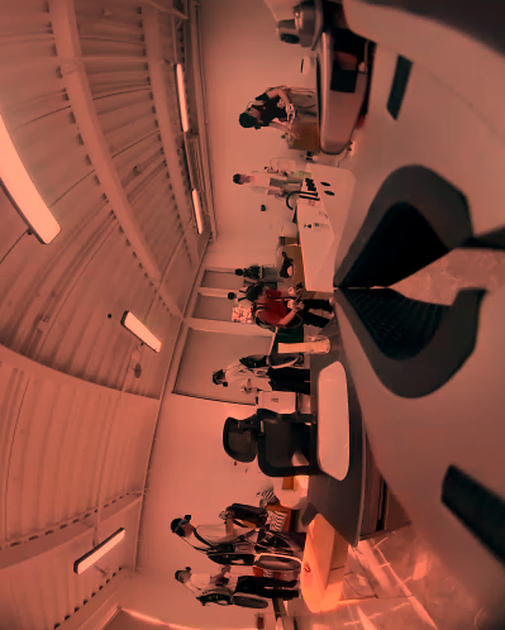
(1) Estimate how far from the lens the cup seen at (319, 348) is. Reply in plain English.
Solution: It's roughly 0.83 meters from the lens.
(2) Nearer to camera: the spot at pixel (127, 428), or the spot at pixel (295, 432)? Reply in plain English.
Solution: It's the spot at pixel (295, 432).
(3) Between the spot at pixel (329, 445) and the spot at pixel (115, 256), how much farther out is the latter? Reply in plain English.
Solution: Estimated 1.29 meters.
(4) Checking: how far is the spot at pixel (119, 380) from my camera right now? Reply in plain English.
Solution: The spot at pixel (119, 380) sits about 2.46 meters away.
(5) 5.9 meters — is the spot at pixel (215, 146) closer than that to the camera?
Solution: Yes
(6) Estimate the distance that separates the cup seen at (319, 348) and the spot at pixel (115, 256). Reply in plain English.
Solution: I get 2.57 meters.
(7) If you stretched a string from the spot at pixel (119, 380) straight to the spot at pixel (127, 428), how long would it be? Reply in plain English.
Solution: That's roughly 0.92 meters.
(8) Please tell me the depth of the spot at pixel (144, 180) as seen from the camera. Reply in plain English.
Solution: About 2.23 meters from the camera.
